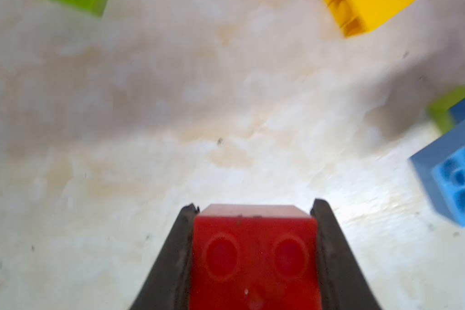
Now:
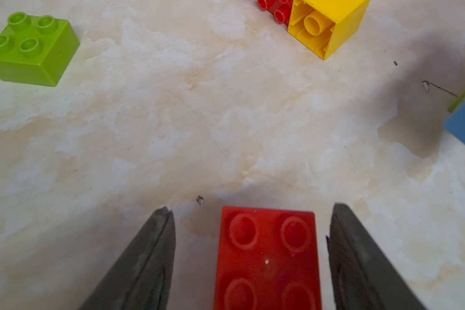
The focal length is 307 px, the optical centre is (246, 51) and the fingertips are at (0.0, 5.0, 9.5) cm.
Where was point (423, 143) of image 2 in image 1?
[394, 130]
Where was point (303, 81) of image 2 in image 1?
[320, 57]
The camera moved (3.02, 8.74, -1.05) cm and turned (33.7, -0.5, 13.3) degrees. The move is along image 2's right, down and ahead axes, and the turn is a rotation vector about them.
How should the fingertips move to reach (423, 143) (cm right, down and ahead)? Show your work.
Same point in image 1: (394, 130)
Lens distortion: small
Without the rotation = (394, 130) rotated by (-33.7, 0.5, -13.3) degrees = (502, 329)
Parallax in y = 329 − 143 = 186 px
Pixels from centre = 329 − 51 = 278 px
Depth = (focal length × move down − pixels from centre × move ahead) / parallax = (307 × 8.74 − 278 × (-1.05)) / 186 = (2683.18 − (-291.9)) / 186 = 2975.08 / 186 = 16.0 cm
Right of the camera ≈ 9.2 cm
Down from the camera ≈ 4.5 cm
Offset = (right, down, depth) − fingertips = (9.2, 4.5, 16.0) − (0.0, 5.0, 9.5) = (9.2, -0.5, 6.5) cm
If I closed now, would that point be between the fingertips? no
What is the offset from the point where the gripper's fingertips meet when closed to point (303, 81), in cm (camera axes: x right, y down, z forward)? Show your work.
Same point in image 1: (320, 57)
Lens distortion: small
Without the rotation = (320, 57) rotated by (-33.7, 0.5, -13.3) degrees = (361, 239)
Parallax in y = 239 − 81 = 158 px
Pixels from centre = 239 − 51 = 188 px
Depth = (focal length × move down − pixels from centre × move ahead) / parallax = (307 × 8.74 − 188 × (-1.05)) / 158 = (2683.18 − (-197.4)) / 158 = 2880.58 / 158 = 18.2 cm
Right of the camera = (x − centre x) × depth / focal length = (303 − 246) × 18.2 / 307 = 3.4 cm
Down from the camera = (y − centre y) × depth / focal length = (81 − 51) × 18.2 / 307 = 1.8 cm
Offset = (right, down, depth) − fingertips = (3.4, 1.8, 18.2) − (0.0, 5.0, 9.5) = (3.4, -3.2, 8.7) cm
If I closed now, would that point be between the fingertips? no
